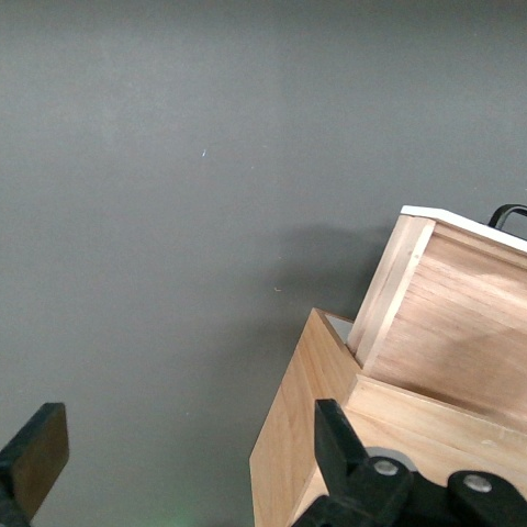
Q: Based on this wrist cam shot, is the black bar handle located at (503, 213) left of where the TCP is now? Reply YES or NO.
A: NO
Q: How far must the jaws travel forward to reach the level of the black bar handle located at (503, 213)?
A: 24.6 cm
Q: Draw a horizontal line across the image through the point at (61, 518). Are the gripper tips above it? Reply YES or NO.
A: YES
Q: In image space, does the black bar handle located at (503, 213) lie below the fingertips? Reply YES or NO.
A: NO
